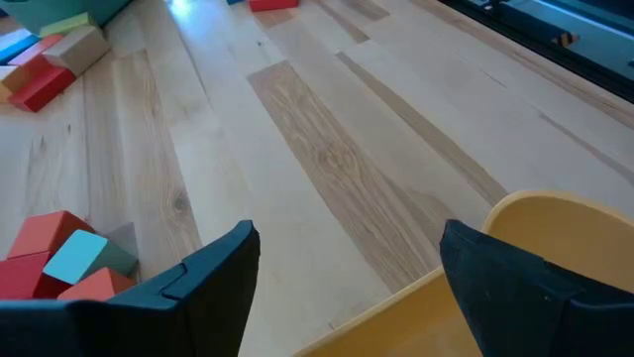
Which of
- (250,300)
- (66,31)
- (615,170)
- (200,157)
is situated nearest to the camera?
(250,300)

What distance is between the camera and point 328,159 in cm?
25.0

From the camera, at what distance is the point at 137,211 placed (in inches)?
9.76

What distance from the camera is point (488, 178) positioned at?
0.220 meters

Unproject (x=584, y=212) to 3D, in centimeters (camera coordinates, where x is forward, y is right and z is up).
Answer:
(10.9, 9.1, -1.1)

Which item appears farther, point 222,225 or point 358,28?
point 358,28

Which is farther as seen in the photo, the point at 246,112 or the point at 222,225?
the point at 246,112

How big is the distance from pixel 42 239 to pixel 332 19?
1.125 ft

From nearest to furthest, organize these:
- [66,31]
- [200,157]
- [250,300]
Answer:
[250,300], [200,157], [66,31]

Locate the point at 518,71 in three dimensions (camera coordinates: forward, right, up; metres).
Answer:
(0.278, 0.174, 0.095)

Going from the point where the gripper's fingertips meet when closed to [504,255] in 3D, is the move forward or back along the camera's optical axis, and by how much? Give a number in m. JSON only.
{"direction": "back", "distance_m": 0.033}

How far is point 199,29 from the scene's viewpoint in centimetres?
40.9

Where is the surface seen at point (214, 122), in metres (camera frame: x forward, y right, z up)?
(0.296, -0.097, 0.054)

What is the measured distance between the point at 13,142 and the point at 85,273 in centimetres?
24.5

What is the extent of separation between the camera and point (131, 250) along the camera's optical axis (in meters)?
0.228

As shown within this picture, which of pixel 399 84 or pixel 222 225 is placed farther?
pixel 399 84

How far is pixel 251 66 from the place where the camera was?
1.119 ft

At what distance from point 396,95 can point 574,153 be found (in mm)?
137

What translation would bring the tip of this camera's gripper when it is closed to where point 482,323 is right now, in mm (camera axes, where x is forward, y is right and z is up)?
(-27, 32, -18)

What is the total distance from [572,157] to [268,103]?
24.3cm

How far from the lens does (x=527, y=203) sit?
0.114m

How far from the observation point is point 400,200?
0.719 ft

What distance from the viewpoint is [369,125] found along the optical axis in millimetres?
265

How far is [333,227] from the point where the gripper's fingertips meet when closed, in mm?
106

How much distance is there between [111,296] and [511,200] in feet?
0.657

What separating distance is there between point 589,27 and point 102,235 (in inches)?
17.89

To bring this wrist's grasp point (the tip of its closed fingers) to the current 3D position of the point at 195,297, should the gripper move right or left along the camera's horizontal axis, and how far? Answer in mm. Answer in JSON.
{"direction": "left", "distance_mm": 34}
